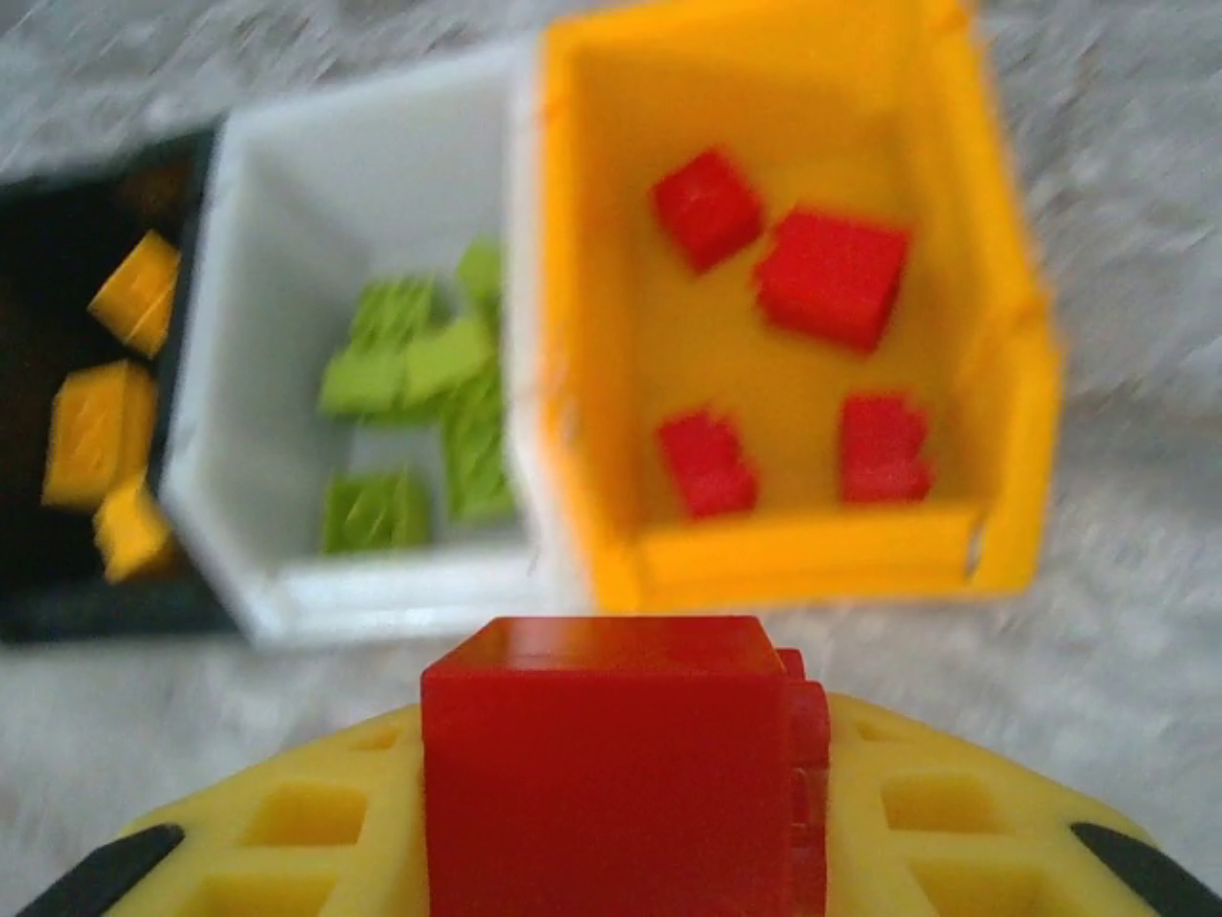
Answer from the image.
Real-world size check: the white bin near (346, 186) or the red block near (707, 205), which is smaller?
red block

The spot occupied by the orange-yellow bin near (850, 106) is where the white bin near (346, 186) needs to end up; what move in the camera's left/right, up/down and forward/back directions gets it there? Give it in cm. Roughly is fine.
right by 18, then up by 2, then back by 3

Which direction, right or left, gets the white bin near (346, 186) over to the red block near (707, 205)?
right

